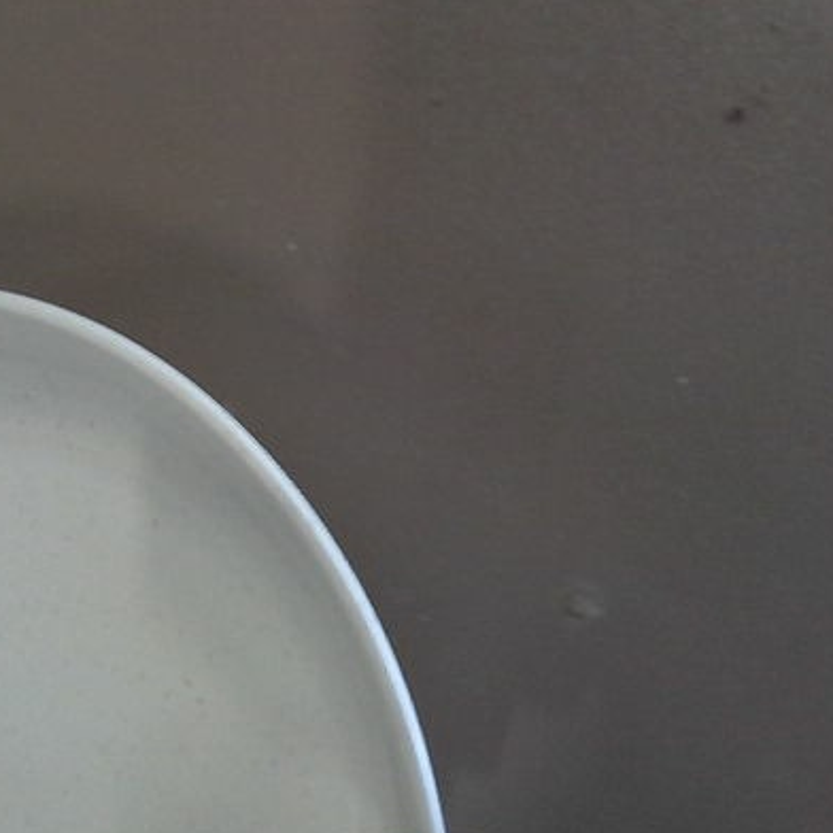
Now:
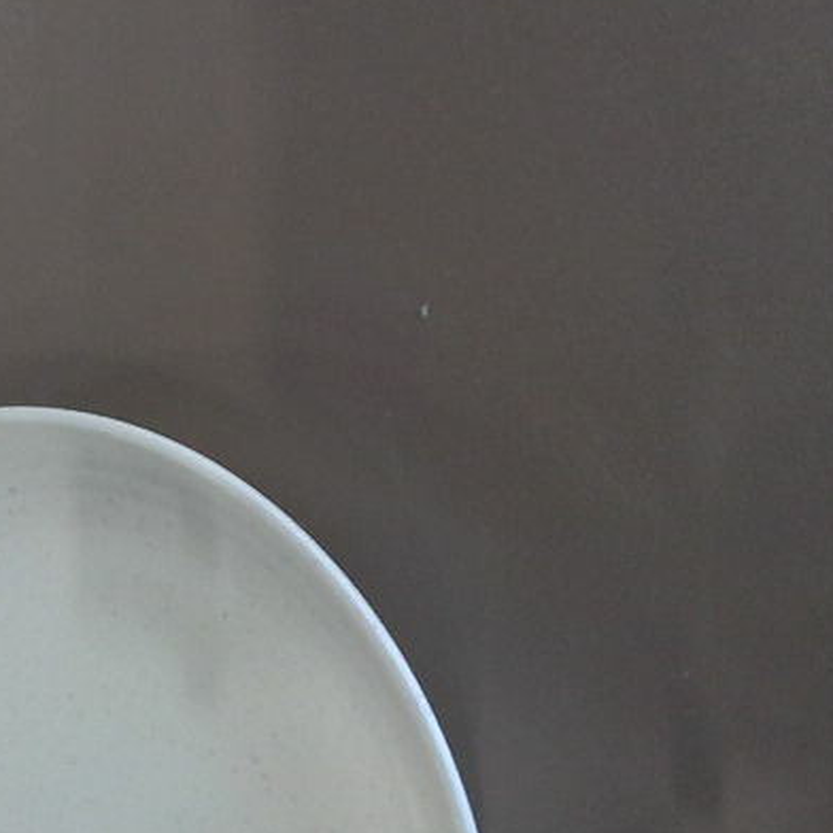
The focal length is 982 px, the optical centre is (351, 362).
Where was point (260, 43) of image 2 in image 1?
out of view
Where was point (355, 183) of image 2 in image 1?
out of view
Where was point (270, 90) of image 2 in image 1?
out of view
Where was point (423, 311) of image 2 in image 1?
out of view
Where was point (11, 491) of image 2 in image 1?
out of view
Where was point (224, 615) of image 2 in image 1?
out of view
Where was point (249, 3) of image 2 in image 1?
out of view
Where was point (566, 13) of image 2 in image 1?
out of view
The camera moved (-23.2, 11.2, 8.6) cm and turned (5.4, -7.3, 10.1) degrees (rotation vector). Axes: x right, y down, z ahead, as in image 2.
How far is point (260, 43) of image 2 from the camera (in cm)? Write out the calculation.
In image 1: out of view, so can't triangulate
Depth by eye: about 21.2 cm
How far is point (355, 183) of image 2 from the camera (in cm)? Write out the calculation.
In image 1: out of view, so can't triangulate
Depth by eye: about 20.2 cm
